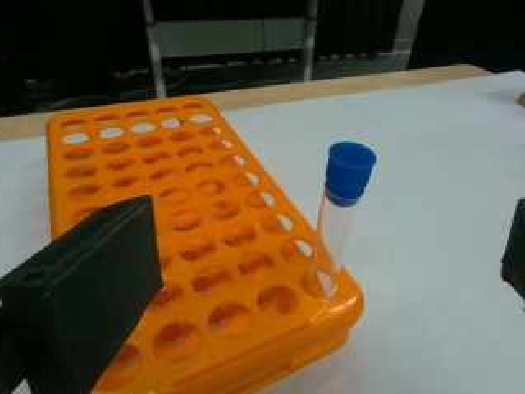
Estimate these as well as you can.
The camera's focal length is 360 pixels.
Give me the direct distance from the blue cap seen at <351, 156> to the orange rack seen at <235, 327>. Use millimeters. 87
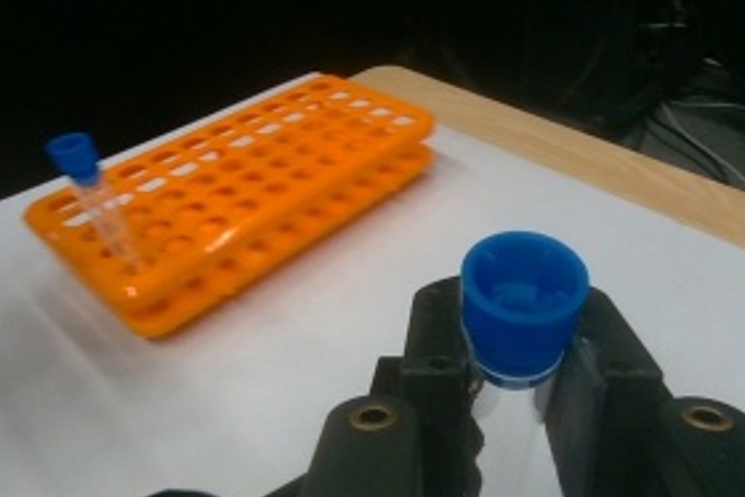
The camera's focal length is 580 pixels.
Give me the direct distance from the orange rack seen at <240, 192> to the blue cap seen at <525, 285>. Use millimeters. 296
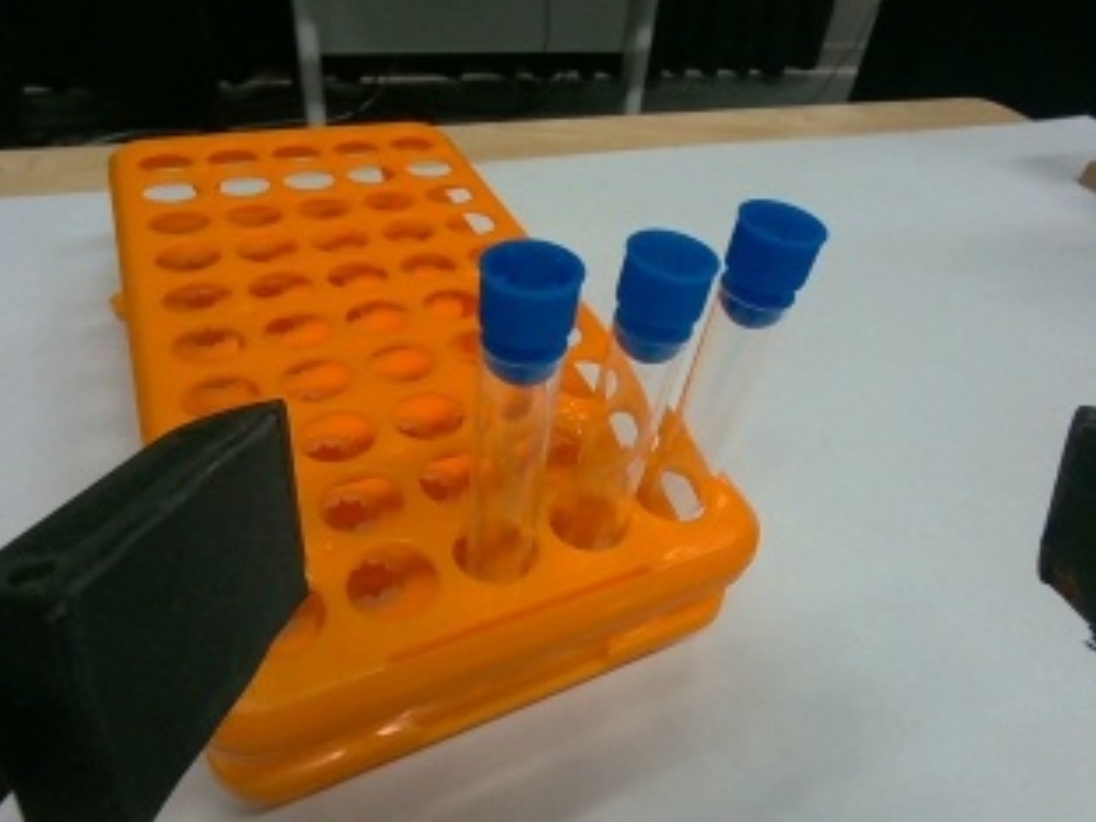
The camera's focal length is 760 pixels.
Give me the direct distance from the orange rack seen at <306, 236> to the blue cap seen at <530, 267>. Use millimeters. 157
